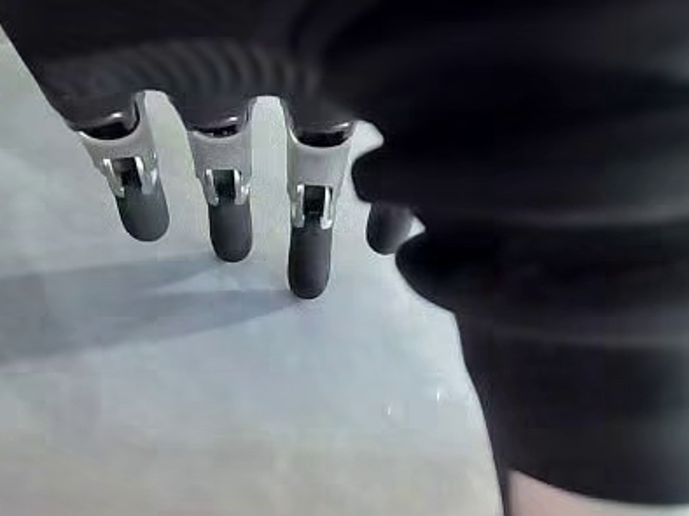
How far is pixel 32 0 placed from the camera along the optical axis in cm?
7.0

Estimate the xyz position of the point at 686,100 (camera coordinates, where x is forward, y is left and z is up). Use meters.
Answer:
(0.045, -0.026, 0.012)

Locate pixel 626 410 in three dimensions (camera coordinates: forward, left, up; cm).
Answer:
(5.5, -2.8, -1.5)

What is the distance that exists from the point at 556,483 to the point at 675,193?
34mm

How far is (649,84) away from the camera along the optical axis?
0.045 metres

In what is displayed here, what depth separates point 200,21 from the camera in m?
0.073

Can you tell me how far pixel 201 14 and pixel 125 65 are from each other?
20 millimetres

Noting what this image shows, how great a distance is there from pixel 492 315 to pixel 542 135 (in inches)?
0.74

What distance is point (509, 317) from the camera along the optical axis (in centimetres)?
5.9

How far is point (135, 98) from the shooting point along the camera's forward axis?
0.104m

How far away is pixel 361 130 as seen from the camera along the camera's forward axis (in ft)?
0.484

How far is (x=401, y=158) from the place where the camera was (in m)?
0.062

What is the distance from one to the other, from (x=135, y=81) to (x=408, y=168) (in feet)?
0.174

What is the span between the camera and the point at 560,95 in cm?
5.5

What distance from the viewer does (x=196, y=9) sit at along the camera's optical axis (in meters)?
0.070

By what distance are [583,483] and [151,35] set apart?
0.262 ft

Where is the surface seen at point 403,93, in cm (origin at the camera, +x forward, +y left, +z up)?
(6.2, -0.6, 1.8)

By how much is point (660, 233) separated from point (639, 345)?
10 mm
